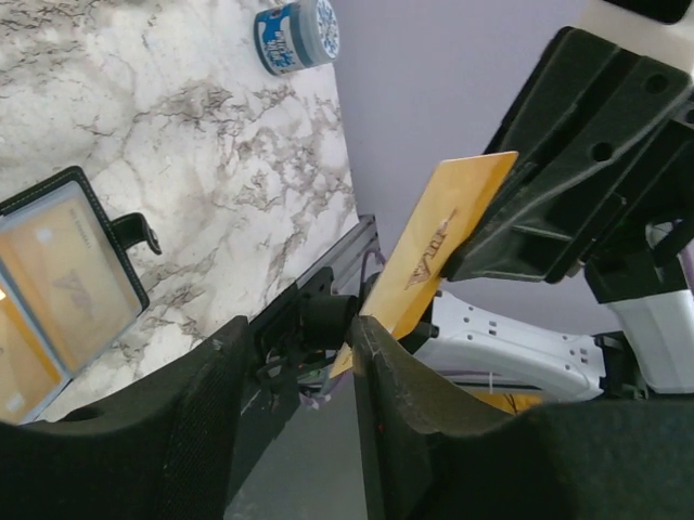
Q: Need depth of the small blue-and-white tub seen at (296, 33) from the camera. In cm, please.
A: 46.5 cm.
Q: How far are the point at (71, 297) and the card seen at (434, 244) from each other? In cm, please.
A: 21.0 cm.
Q: Is the card seen at (434, 244) more remote from the camera than the point at (409, 130)?
A: No.
Q: The point at (280, 319) and the point at (317, 195): how much farther off is the second one? In cm, please.
A: 12.3 cm.
Q: What's the depth of the point at (388, 458) in this frame? In cm, please.
A: 7.3 cm.
Q: how much behind the point at (390, 288) is the point at (84, 365)
In cm, please.
A: 9.8 cm.
Q: Say the depth of the point at (71, 297). In cm, please.
A: 25.6 cm.
